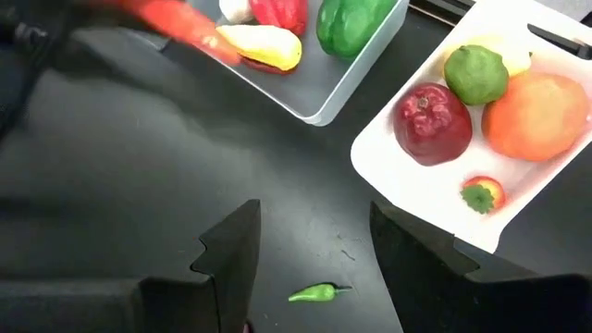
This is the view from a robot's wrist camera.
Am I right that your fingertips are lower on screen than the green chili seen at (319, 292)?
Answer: no
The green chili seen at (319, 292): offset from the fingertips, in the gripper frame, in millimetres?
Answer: 17 millimetres right / 190 millimetres down / 164 millimetres forward
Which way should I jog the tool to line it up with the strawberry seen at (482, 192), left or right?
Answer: right
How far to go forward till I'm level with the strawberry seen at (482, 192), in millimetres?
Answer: about 152 millimetres
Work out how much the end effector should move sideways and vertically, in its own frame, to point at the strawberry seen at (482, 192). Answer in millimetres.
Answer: 161 millimetres right / 63 millimetres down
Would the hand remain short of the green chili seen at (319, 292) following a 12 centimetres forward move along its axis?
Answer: yes
